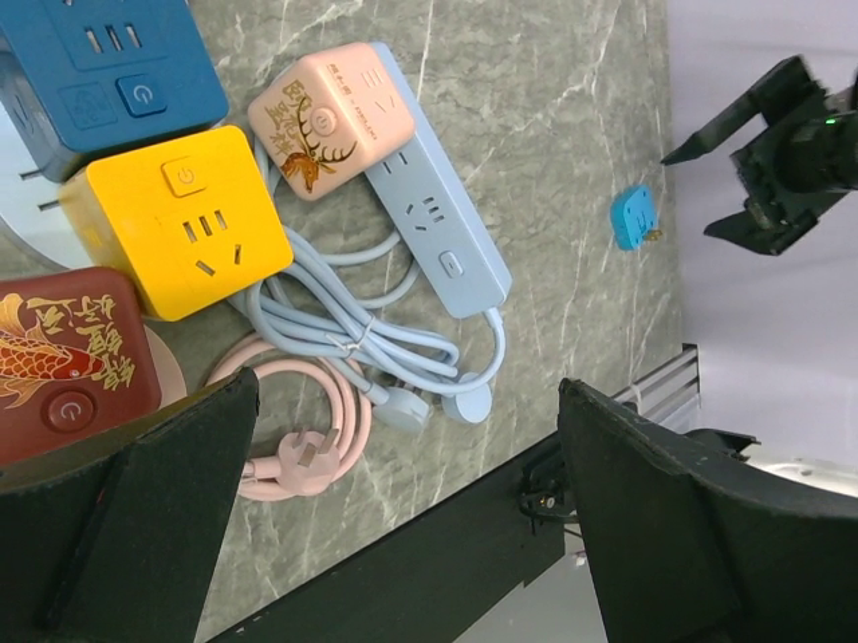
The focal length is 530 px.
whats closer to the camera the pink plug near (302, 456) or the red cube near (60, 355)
It's the red cube.
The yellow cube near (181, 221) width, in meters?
0.076 m, roughly.
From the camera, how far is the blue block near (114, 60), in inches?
Roughly 6.7 in.
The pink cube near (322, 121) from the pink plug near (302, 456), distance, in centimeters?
Around 17.7 cm.
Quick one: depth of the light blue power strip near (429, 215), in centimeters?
Close to 32.1 cm.
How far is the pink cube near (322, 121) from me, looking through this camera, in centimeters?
About 24.6 cm.
